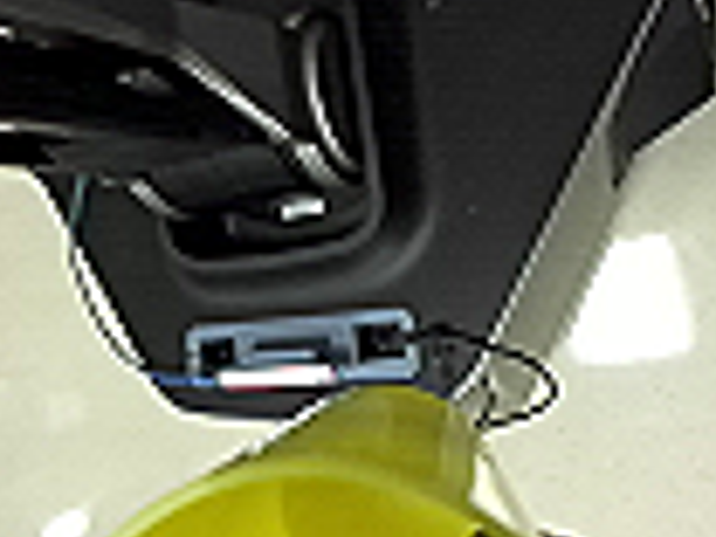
The surface at (x=306, y=382) is at a depth of 48 centimetres.
In the comparison between the surface at (x=430, y=471) and the surface at (x=691, y=354), the closer to the camera is the surface at (x=430, y=471).
From the viewpoint of this photo, the surface at (x=574, y=437) is 74 centimetres away.
The distance from the camera to the surface at (x=547, y=189) is 42 centimetres.
The surface at (x=402, y=168) appears at a camera distance of 46 centimetres.
Along the camera's viewing axis, the surface at (x=554, y=196) is 41 centimetres out.
